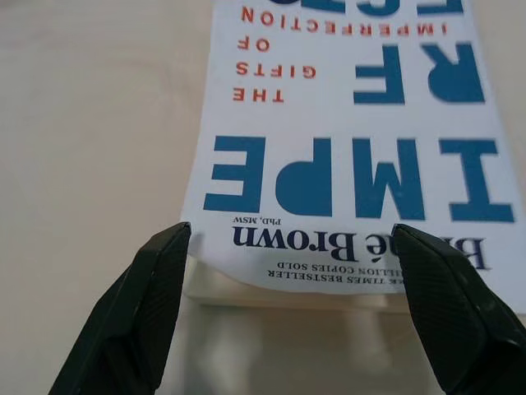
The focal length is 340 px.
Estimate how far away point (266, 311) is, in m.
0.140
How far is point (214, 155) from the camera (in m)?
0.154
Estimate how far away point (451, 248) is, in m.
0.085
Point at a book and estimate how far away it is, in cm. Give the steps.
Position in the image: (344, 155)
Endpoints: (196, 157), (508, 157)
Span in pixels = 508 − 196 = 312 px
True span ≈ 13.4 cm
Distance = focal length × true span / span in pixels = 340 × 13.4 / 312 = 14.6 cm
